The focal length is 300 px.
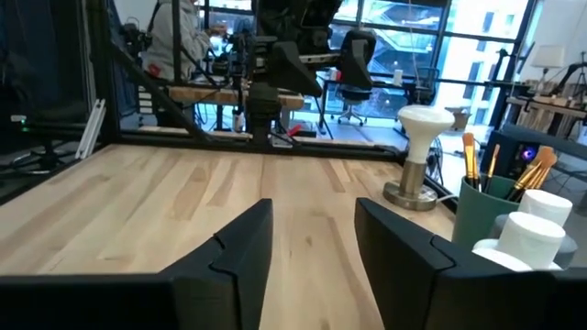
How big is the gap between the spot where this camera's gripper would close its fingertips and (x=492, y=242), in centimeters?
15.0

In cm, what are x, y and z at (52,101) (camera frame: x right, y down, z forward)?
(-185.4, -48.8, 229.7)

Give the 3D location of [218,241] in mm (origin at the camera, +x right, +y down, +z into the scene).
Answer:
(-18, 19, 72)

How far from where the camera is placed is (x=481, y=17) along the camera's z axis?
3.981 meters

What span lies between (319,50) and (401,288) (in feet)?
1.216

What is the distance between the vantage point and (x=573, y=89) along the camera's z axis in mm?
2964

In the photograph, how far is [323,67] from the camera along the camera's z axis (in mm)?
419

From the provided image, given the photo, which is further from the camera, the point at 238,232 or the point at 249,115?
the point at 249,115

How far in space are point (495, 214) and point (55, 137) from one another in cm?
90.8

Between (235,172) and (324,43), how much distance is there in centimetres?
33.7

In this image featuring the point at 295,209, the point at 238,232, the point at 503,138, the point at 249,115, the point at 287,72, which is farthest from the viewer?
the point at 503,138

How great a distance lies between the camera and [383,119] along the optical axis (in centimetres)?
482.1

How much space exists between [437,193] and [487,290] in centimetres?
61.2

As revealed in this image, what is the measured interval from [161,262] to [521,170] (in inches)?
144.93

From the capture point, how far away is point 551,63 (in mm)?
3247

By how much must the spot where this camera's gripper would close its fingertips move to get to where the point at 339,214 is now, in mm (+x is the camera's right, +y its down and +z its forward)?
(69, 65, 392)

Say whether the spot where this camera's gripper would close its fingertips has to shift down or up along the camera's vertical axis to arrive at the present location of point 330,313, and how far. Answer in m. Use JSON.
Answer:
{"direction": "down", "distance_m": 0.133}

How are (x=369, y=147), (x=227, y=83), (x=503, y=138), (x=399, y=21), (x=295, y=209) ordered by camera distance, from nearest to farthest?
(x=295, y=209)
(x=369, y=147)
(x=227, y=83)
(x=503, y=138)
(x=399, y=21)

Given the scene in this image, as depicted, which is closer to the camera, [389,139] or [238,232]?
[238,232]

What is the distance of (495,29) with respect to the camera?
400.3 cm

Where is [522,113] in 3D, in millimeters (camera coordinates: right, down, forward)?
(2545, -564, 3275)

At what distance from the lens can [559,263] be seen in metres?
0.202

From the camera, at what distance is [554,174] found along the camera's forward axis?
9.777ft

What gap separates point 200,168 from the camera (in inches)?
25.01

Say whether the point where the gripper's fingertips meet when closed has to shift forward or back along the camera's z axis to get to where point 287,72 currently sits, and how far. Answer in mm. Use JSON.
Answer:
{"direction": "forward", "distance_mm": 253}

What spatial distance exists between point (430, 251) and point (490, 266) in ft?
0.038

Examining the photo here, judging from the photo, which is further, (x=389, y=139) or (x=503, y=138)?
(x=389, y=139)
